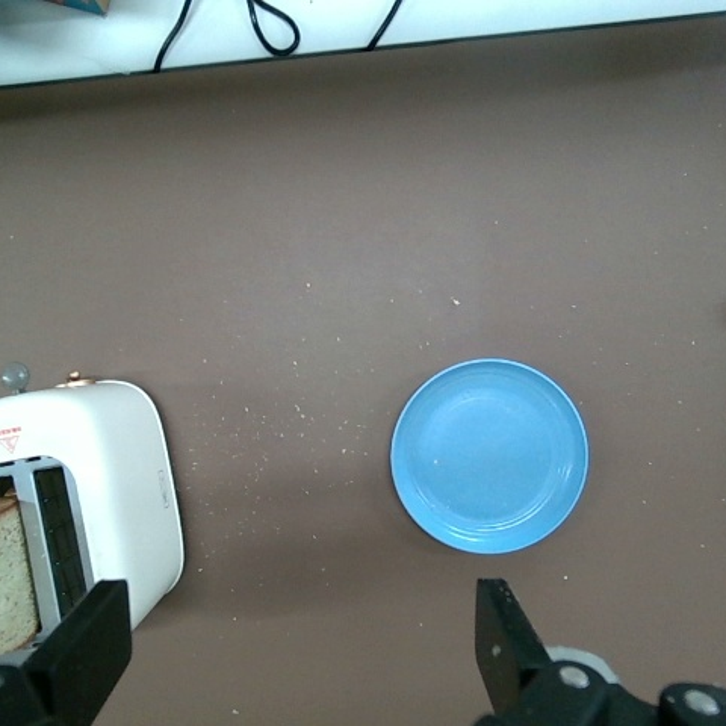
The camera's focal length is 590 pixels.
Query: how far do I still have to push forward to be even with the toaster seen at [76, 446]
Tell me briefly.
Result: The approach depth from the fingertips to the toaster seen at [76, 446] is about 29cm.
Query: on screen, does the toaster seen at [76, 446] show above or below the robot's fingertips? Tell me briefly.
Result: The toaster seen at [76, 446] appears above the robot's fingertips in the camera image.
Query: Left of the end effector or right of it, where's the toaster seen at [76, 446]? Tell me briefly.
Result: Horizontally, the toaster seen at [76, 446] is offset from the gripper to the left.
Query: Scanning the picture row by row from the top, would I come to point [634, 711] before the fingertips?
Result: No.
